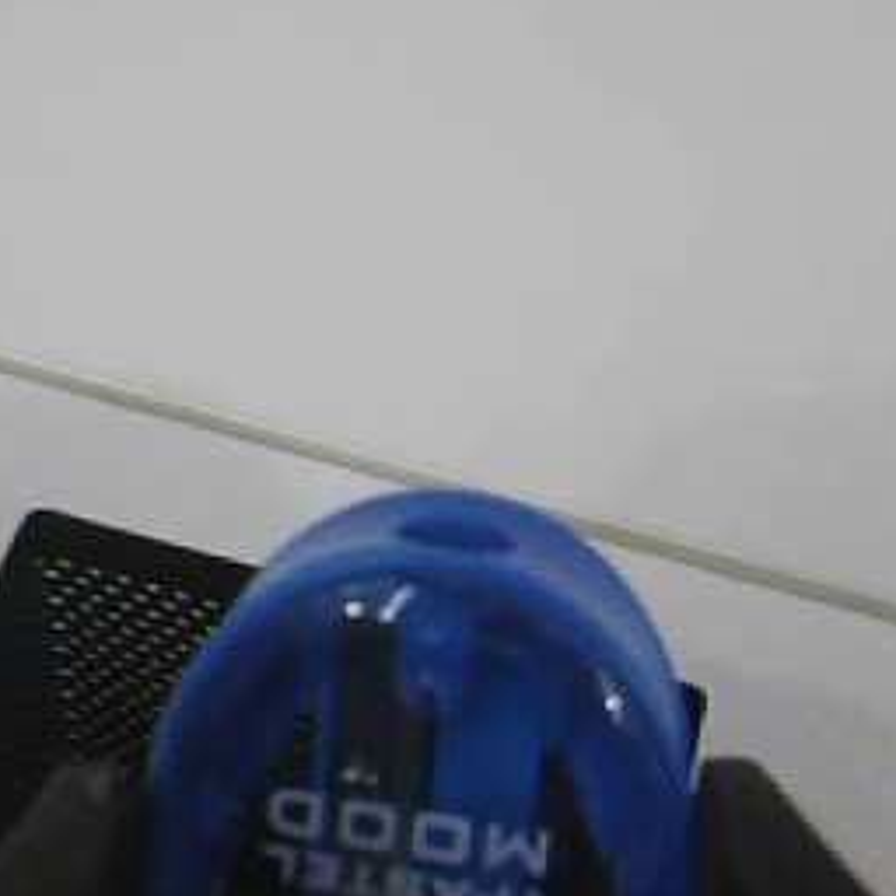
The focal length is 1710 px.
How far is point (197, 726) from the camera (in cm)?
11.0
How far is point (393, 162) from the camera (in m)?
0.360
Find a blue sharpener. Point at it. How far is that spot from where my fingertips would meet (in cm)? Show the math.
Where the fingertips would meet: at (394, 807), depth ≈ 12.1 cm
Blue sharpener: at (414, 796), depth ≈ 10.8 cm
Forward = object depth - fingertip depth = 10.8 - 12.1 = -1.3 cm
Right of the fingertips ≈ 0.1 cm
Down from the fingertips ≈ -0.4 cm
Total distance = √(forward² + right² + down²) = √((-1.3)² + 0.1² + (-0.4)²) = 1.4 cm
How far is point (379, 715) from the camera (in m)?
0.107
